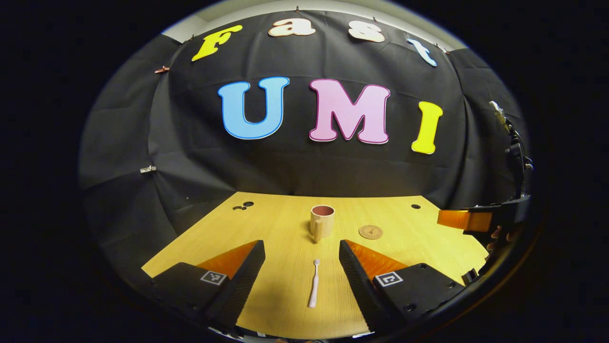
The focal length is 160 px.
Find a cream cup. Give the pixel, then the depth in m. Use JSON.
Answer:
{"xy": [322, 221], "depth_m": 0.415}

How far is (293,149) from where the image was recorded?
649 mm

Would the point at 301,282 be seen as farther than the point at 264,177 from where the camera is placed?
No

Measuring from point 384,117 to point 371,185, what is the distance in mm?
372

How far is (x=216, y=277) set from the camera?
0.205 feet

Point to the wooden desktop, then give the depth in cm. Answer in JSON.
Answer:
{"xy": [280, 224], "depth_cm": 52.6}

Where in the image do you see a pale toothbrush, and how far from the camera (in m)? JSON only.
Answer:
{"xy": [315, 285], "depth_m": 0.262}

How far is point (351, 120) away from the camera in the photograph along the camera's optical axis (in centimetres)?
57.5

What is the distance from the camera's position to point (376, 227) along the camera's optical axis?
481mm

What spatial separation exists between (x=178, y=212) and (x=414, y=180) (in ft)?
4.130

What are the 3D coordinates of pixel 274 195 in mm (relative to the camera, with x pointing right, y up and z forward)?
(-152, -116, 770)

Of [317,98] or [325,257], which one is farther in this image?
[317,98]

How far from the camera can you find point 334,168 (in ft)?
2.220

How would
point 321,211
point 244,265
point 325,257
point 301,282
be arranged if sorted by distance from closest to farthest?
point 244,265
point 301,282
point 325,257
point 321,211

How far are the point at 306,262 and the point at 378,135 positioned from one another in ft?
2.015

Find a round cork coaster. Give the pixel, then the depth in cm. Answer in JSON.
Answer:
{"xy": [370, 232], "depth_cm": 46.1}

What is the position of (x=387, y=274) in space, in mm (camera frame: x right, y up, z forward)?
(55, -73, 67)

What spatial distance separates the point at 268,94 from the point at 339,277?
0.751 meters

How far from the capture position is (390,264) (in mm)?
84

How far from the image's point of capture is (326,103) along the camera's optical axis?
0.552 meters

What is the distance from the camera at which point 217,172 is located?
2.274 ft
